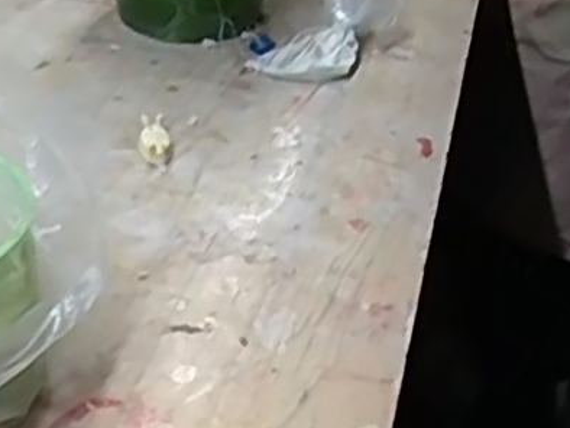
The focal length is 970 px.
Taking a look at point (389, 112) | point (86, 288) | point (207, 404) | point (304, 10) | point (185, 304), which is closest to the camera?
point (86, 288)

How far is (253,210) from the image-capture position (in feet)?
1.88

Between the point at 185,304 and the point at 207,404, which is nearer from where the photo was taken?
the point at 207,404

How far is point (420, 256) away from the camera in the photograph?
555 millimetres

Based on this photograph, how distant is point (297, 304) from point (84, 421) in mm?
129

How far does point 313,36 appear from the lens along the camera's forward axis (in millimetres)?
728

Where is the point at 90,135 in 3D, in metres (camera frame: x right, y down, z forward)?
(-0.126, -0.051, 0.627)

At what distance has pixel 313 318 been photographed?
0.50 m

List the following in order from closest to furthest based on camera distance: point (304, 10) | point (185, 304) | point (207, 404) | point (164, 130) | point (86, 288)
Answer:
1. point (86, 288)
2. point (207, 404)
3. point (185, 304)
4. point (164, 130)
5. point (304, 10)

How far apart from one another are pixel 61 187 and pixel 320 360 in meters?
0.15

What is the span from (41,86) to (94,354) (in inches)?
10.13

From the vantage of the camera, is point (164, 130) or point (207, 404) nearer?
point (207, 404)

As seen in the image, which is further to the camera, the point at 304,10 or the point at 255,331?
the point at 304,10

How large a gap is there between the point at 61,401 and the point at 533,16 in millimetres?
697

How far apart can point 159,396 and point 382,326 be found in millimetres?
124

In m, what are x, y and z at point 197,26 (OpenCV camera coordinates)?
(-0.065, -0.139, 0.716)

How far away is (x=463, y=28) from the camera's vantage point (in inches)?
30.76

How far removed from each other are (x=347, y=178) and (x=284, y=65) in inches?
5.07

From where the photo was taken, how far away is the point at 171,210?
0.57 meters

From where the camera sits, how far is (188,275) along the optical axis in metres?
0.53

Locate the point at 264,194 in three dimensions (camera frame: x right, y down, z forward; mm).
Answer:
(-13, -12, 588)

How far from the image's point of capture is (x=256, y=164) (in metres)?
0.62

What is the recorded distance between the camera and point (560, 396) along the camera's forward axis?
1.44 meters
